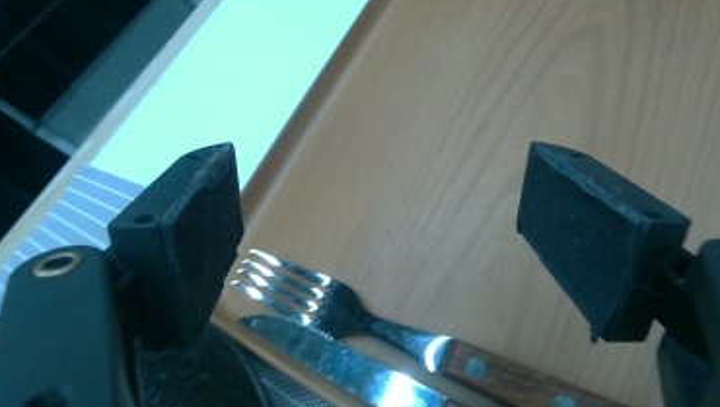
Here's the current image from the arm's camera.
### From where this photo was taken, how far away is the knife at (337,365) (inches)?
Roughly 6.6 inches

### Tell me by how much the fork at (325,302) is farther from the camera than the point at (658,267). (Unit: inches)
Roughly 4.5 inches

### Compute the norm of the vector from the knife at (337,365) to the fork at (325,302). (Unit: inches)
Roughly 1.1 inches

### Of the point at (2,4) and the point at (201,213), which is a longer way from the camera?
The point at (2,4)

